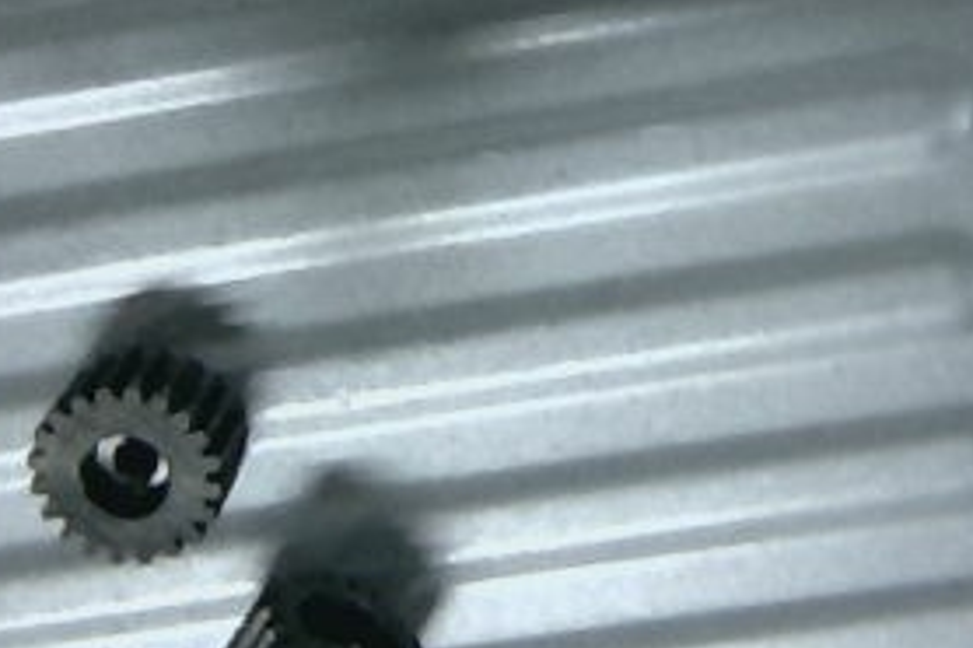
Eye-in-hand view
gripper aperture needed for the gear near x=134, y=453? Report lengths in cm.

2.0 cm

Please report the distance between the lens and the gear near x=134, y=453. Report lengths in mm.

Roughly 180 mm.

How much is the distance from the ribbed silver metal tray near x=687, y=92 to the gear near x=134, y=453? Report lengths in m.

~0.073 m

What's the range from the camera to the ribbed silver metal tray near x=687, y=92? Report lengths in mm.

Its depth is about 174 mm.

